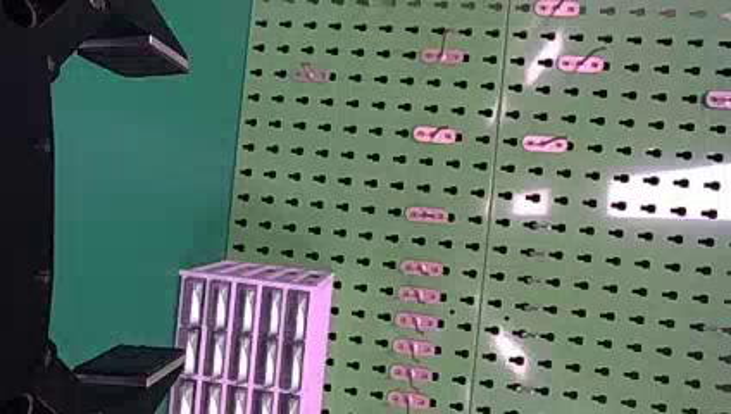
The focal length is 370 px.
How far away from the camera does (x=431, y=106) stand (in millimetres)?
698

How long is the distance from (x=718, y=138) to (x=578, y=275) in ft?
1.095

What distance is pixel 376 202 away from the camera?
2.306ft

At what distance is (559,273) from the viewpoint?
2.190 feet

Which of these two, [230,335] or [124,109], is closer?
[124,109]

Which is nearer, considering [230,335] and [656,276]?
[230,335]

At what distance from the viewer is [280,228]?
722 millimetres

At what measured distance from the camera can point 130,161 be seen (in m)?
0.459

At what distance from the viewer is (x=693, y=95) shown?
65.3 cm

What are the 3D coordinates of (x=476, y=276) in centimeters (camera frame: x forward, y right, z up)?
(68.3, 20.7, -12.4)

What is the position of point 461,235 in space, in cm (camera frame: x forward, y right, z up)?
(68.7, 17.9, -4.8)

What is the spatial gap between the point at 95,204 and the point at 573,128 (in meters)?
0.738

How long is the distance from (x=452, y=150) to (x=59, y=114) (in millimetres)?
567

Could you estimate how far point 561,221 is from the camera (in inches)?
26.26

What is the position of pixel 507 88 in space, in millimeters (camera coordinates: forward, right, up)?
(680, 263, 221)

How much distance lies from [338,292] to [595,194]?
501 millimetres

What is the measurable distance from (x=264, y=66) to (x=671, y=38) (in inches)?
29.29

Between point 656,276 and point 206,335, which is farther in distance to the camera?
point 656,276

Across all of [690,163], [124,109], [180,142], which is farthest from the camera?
[690,163]

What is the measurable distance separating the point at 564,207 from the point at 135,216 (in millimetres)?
682

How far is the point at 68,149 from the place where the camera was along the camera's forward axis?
0.375m

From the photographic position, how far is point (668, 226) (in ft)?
2.131

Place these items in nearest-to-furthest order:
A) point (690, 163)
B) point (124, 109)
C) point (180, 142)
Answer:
point (124, 109), point (180, 142), point (690, 163)
